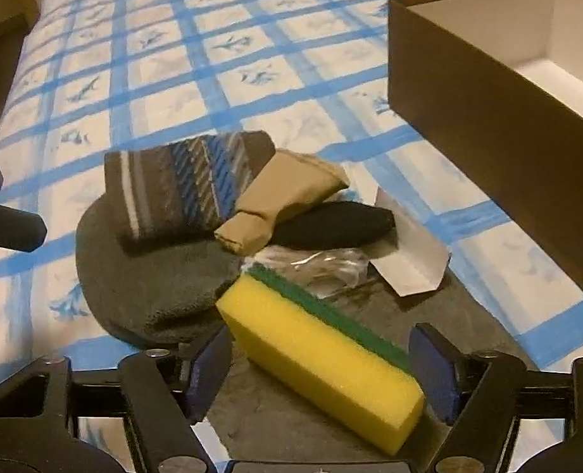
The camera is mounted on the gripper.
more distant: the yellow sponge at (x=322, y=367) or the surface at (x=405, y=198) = surface at (x=405, y=198)
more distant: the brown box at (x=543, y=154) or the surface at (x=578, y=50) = surface at (x=578, y=50)
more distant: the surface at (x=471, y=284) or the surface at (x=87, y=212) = surface at (x=87, y=212)
